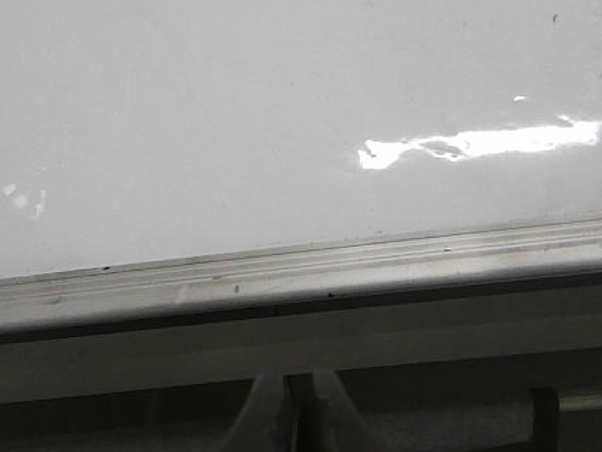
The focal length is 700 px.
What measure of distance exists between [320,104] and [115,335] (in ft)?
0.377

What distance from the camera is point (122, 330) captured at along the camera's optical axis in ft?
0.862

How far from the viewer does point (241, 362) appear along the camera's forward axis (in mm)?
275

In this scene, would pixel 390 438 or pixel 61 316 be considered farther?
pixel 390 438

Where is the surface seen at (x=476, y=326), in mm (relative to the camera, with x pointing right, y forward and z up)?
(66, 266, -38)

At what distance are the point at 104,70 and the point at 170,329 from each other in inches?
3.92

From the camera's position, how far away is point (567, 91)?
248 mm

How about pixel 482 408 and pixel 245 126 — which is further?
pixel 482 408

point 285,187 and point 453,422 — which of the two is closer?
point 285,187

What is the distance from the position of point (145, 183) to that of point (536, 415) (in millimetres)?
207

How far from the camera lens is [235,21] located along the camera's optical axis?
0.256m

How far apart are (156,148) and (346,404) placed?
179 mm

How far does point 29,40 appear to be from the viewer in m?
0.262

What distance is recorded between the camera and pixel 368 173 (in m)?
0.254

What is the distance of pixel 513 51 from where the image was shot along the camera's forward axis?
0.249 meters

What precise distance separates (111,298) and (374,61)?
0.425 feet

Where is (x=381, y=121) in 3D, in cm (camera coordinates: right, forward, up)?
(2.9, 25.3, 3.8)

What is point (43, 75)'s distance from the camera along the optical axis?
262 mm

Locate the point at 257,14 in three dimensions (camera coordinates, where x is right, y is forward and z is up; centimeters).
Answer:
(-1.6, 25.5, 7.7)

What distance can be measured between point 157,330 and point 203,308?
2.1 centimetres

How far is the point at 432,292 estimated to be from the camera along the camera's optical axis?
252 mm
